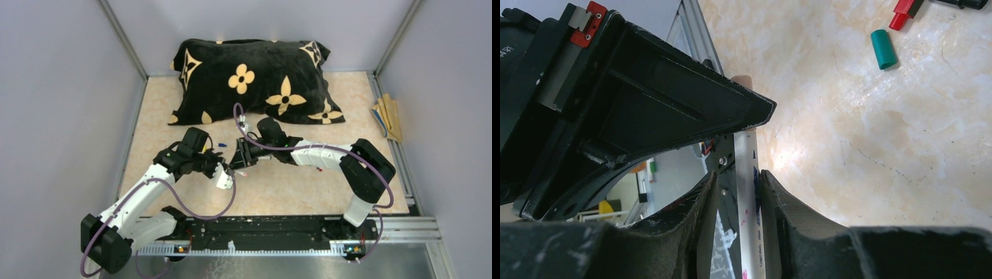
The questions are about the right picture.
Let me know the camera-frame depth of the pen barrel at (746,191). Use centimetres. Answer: About 13.6 cm.
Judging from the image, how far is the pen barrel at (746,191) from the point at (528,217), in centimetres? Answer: About 9.9 cm.
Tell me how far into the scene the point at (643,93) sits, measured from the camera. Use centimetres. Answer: About 12.3 cm.
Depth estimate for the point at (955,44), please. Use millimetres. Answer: About 168 mm.
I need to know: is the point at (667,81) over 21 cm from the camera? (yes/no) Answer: No.
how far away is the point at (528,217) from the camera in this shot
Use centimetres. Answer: About 10.7 cm.
